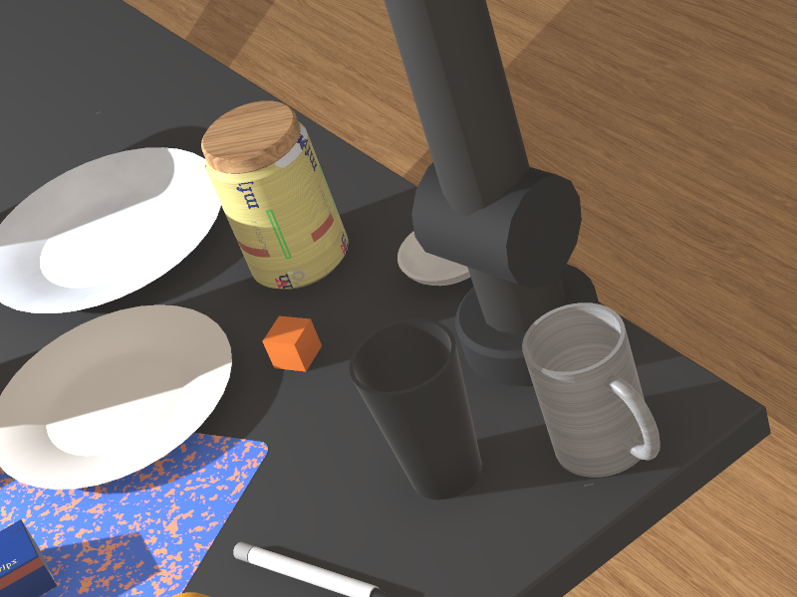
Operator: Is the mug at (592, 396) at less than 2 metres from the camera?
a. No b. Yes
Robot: b.
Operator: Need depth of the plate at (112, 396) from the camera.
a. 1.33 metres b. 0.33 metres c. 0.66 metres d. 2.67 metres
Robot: a.
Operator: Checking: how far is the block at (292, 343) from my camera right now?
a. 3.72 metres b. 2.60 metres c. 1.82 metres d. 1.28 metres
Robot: d.
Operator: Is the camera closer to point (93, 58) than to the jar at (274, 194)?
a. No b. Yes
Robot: a.
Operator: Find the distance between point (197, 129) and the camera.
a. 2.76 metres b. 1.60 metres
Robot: b.
